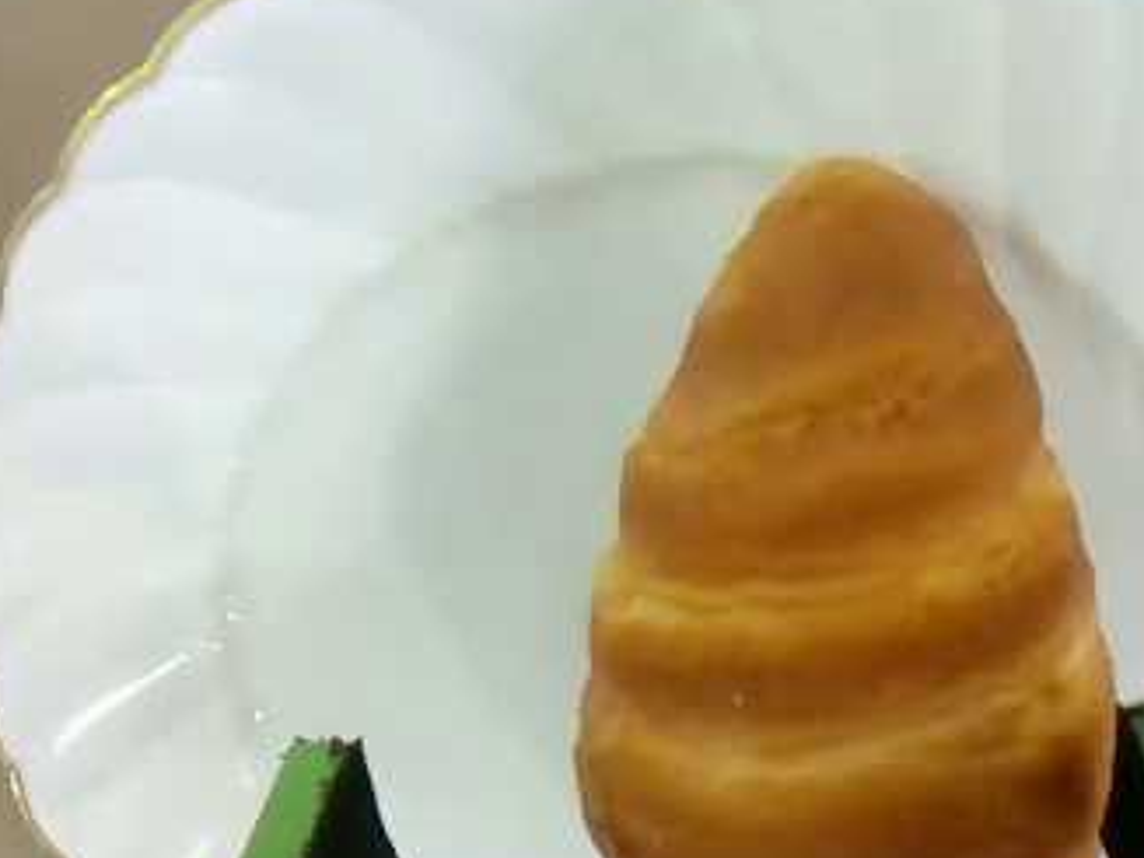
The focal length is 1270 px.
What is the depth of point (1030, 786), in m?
0.136
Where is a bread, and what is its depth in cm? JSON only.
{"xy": [844, 632], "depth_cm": 13.6}
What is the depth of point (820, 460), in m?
0.136
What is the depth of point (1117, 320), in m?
0.155
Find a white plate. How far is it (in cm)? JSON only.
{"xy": [281, 313], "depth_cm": 15.5}
